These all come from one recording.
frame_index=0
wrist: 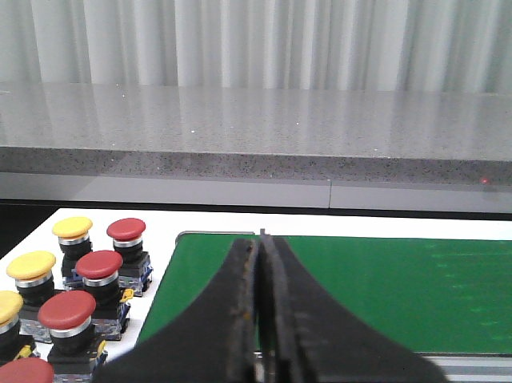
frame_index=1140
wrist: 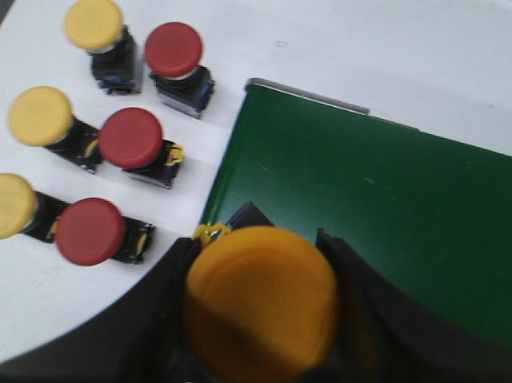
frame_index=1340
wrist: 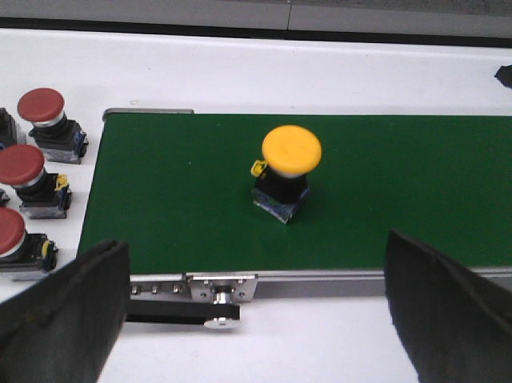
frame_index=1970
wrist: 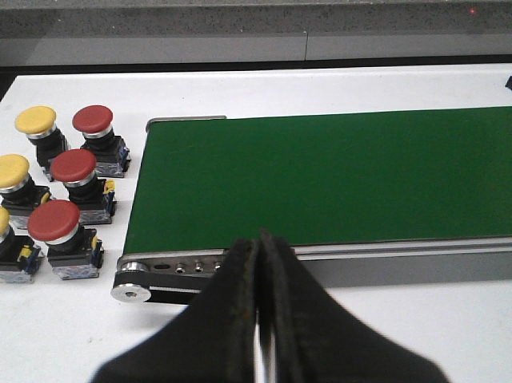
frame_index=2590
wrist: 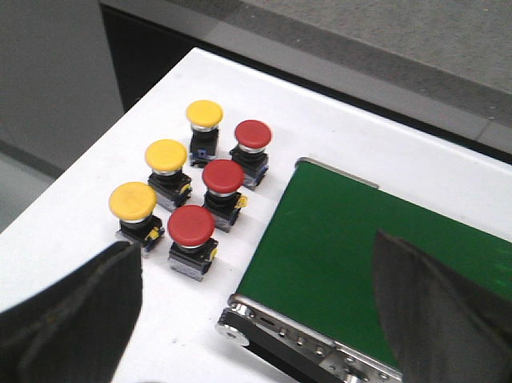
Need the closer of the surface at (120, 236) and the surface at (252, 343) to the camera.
surface at (252, 343)
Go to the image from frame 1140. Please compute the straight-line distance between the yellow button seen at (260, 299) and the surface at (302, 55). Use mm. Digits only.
276
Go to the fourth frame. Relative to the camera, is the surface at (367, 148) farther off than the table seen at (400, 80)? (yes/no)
no
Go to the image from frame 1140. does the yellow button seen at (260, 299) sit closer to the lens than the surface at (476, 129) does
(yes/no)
yes
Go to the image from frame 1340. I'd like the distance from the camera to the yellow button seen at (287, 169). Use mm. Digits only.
247
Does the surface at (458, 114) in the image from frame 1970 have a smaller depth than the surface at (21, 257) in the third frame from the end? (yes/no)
no
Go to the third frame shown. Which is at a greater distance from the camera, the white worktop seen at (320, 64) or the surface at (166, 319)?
white worktop seen at (320, 64)
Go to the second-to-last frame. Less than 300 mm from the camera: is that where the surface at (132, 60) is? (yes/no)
no
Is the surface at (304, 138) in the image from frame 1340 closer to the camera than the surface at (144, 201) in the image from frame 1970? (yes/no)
yes
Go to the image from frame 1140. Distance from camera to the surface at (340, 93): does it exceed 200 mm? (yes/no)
yes
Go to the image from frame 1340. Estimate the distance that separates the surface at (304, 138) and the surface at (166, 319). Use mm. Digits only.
165
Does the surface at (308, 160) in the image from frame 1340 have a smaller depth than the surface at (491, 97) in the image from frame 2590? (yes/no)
yes
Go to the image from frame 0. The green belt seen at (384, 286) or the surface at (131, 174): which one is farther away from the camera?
surface at (131, 174)
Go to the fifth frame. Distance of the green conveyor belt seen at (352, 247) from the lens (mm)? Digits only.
329
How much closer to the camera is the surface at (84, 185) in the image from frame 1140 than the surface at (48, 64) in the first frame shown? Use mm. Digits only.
803
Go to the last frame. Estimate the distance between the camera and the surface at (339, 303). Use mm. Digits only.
298
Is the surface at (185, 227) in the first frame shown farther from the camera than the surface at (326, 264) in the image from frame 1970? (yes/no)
yes
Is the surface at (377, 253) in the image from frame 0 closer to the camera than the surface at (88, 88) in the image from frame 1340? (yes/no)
yes
